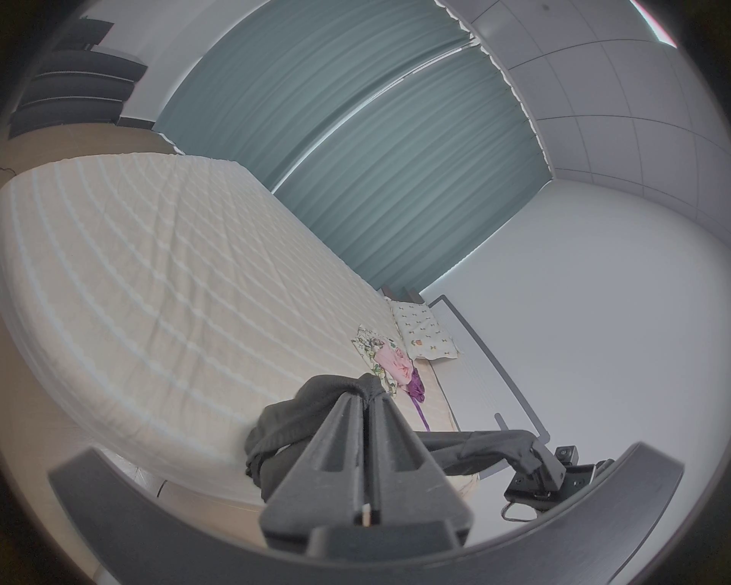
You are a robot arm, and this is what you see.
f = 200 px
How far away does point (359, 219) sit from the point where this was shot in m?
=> 1.74 metres
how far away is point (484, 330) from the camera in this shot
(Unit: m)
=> 1.35 metres
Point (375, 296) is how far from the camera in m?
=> 1.63 metres
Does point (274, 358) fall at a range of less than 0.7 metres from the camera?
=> yes
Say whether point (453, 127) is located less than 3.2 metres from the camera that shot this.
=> yes
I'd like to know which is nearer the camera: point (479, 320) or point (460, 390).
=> point (460, 390)
